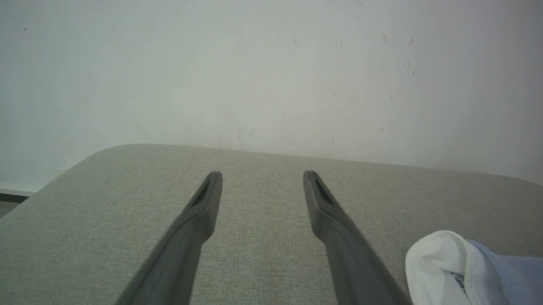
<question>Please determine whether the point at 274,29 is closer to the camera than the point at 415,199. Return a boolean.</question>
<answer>false</answer>
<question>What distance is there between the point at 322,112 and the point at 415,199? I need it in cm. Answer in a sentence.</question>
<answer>That's roughly 30.1 cm.</answer>
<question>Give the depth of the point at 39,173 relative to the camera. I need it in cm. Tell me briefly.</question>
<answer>Roughly 69.6 cm.</answer>
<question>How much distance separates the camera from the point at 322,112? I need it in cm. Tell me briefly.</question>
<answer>54.8 cm.</answer>
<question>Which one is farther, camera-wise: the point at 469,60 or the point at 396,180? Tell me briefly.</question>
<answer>Probably the point at 469,60.</answer>
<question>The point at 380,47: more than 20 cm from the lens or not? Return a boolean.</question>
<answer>true</answer>
